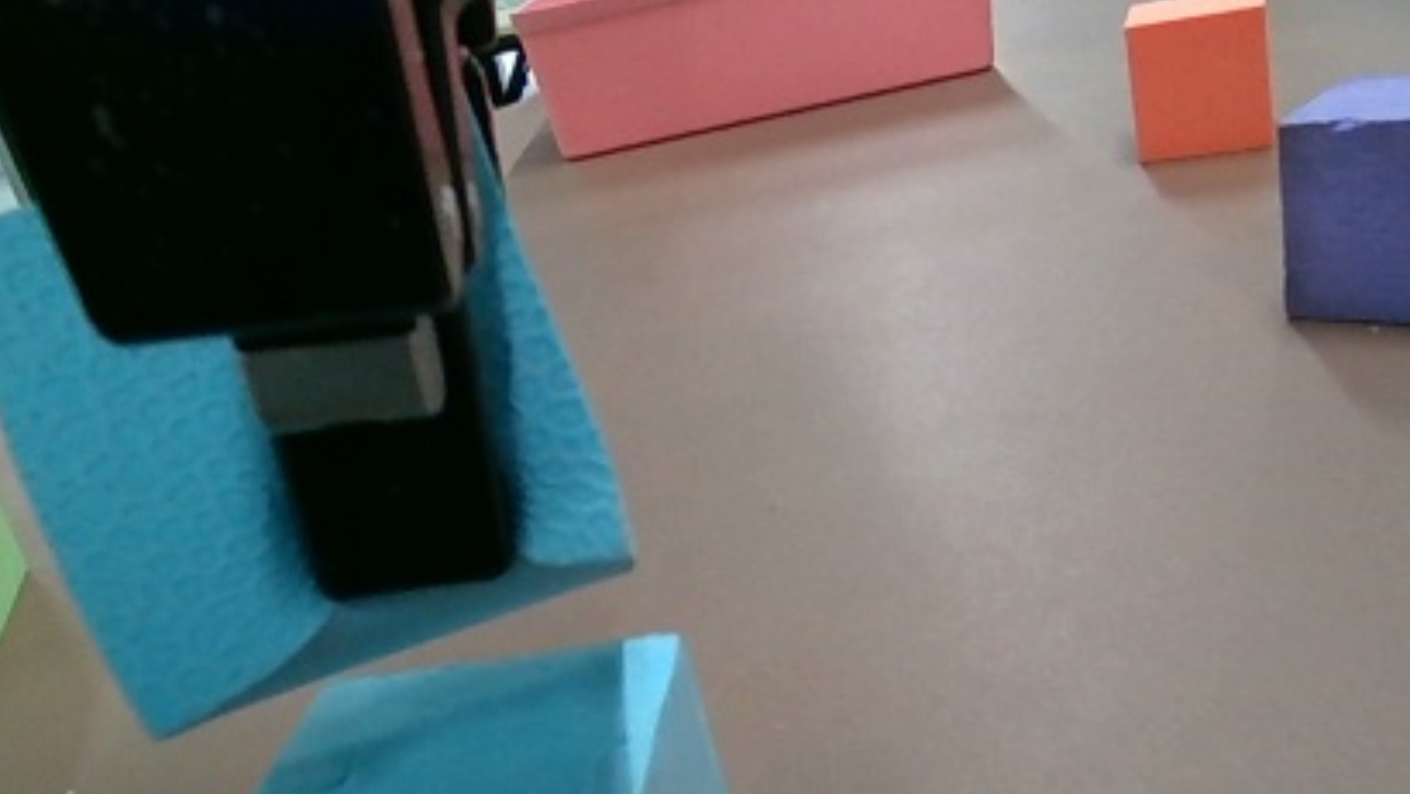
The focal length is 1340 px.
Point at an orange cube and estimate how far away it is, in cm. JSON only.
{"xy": [1195, 46], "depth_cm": 58.9}
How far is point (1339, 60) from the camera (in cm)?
72.5
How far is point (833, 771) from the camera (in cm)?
26.4
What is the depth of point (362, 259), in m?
0.117
